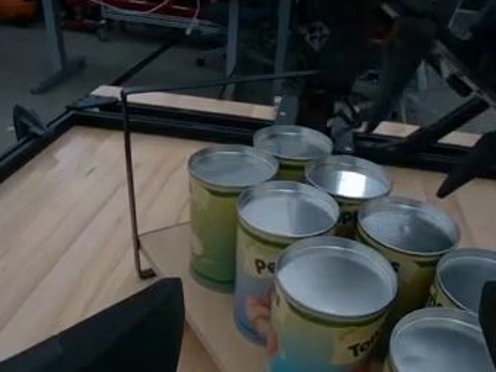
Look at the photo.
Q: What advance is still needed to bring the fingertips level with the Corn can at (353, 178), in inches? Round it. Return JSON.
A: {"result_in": 10}
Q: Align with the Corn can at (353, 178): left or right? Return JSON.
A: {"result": "right"}
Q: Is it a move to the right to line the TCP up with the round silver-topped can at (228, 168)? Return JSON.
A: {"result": false}
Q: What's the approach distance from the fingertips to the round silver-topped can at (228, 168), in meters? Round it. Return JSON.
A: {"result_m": 0.25}
